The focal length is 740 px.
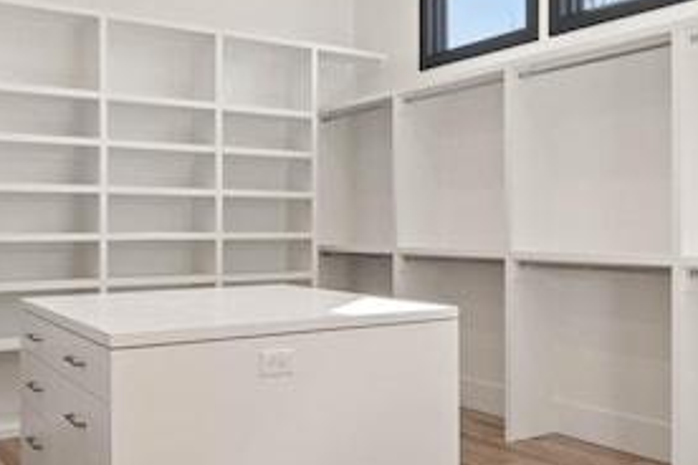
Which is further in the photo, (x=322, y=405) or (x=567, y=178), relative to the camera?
(x=567, y=178)

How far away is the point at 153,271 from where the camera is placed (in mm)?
4170

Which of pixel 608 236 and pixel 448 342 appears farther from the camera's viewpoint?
pixel 608 236

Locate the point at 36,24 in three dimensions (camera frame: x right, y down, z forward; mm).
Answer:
(-1679, -1118, 3811)

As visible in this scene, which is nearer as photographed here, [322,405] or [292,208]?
[322,405]

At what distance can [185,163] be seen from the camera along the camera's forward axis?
4.31m

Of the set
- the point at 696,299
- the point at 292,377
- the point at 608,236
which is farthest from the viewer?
the point at 608,236

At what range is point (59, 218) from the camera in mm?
3863

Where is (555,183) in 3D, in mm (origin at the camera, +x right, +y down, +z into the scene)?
(999, -247, 3795)

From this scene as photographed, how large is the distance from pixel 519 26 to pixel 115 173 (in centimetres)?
235

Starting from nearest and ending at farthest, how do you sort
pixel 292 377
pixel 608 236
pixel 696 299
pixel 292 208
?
pixel 292 377, pixel 696 299, pixel 608 236, pixel 292 208

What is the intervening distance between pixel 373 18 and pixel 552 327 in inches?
97.7

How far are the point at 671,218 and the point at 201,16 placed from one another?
9.61 feet

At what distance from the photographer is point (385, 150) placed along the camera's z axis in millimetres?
4842

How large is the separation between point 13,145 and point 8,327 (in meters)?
0.95

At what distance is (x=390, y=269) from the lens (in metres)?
4.67

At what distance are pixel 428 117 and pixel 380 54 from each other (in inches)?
30.0

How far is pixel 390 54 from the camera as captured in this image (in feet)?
16.2

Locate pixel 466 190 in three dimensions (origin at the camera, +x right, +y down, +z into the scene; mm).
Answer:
(640, -238, 4261)

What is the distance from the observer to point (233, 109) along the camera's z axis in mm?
4168

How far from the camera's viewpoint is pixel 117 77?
13.5 ft

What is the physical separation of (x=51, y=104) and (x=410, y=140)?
78.4 inches

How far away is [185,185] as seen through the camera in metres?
4.31
